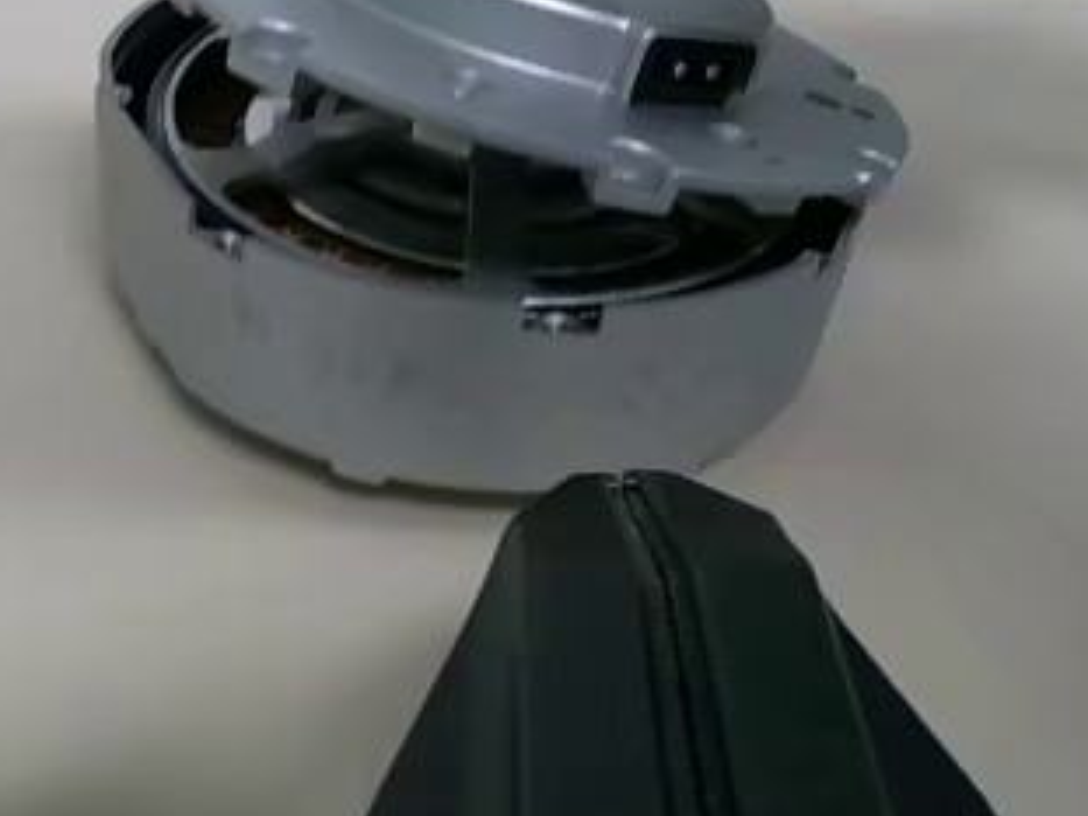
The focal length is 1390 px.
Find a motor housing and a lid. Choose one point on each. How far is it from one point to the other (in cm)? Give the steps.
Motor housing: pixel (446, 313), depth ≈ 13.1 cm
Lid: pixel (505, 22), depth ≈ 12.8 cm
Difference in the image plane ≈ 2.7 cm
Depth difference = 13.1 - 12.8 = 0.3 cm
Total distance = sqrt(difference in the image plane^2 + depth difference^2) = sqrt(2.7^2 + 0.3^2) = 2.7 cm
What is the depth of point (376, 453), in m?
0.147
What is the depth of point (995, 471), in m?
0.172
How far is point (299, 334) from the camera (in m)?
0.139
